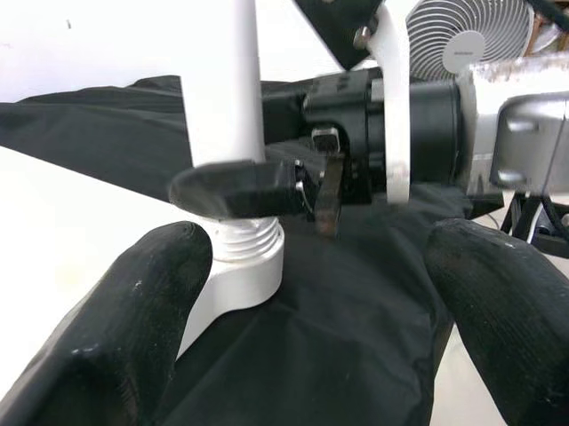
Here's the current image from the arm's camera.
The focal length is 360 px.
[request] Please tell me the depth of the point at <444, 224> as seen from the camera. Round it.
[reply] around 4 inches
[request] camera to the point at <212, 94> distance pls
Round it.
[reply] around 6 inches
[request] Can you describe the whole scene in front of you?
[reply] A black and silver mechanical arm reaches in from the right, next to a white upright tube with a ribbed base. Black fabric is spread over a pale surface beneath them, and a round fan guard is visible at the top right. Two dark, rounded fingers show at the lower left and right edges of the view.
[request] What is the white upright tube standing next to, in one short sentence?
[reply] The white tube stands next to a black and silver mechanical arm.
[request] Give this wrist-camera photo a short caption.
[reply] Robotic hardware beside a white tube
[request] Guess how far the white household fan at <462, 44> is from the lens. Round it.
[reply] around 23 inches
